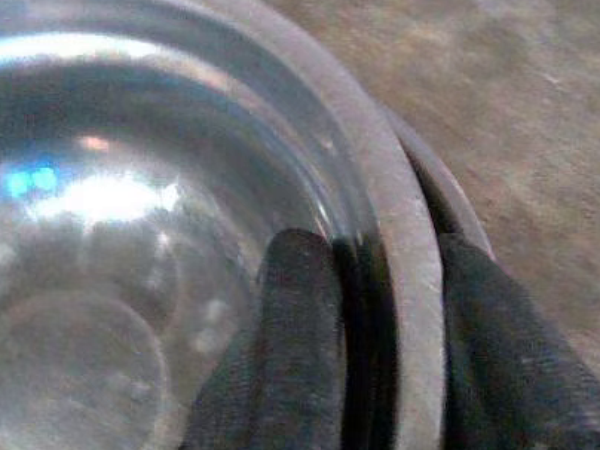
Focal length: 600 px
Operator: Estimate the camera's range to the point at (259, 236). In centimetres, please. Format: JSON
Robot: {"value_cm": 12.6}
Operator: Estimate the camera's range to the point at (493, 125). In centimetres, please. Format: JSON
Robot: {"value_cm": 15.9}
Operator: Estimate the camera's range to the point at (55, 91). In centimetres, please. Format: JSON
Robot: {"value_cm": 13.2}
Operator: Estimate the camera's range to the point at (233, 403). In centimetres, please. Format: JSON
Robot: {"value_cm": 6.2}
Operator: Estimate the camera's range to the point at (201, 284). In centimetres, please. Format: JSON
Robot: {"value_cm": 13.2}
Operator: Estimate the camera's range to the point at (391, 282). In centimetres, please. Format: JSON
Robot: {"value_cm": 7.7}
Operator: Less than 3cm from the camera: is that where the point at (395, 395) is? Format: JSON
Robot: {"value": false}
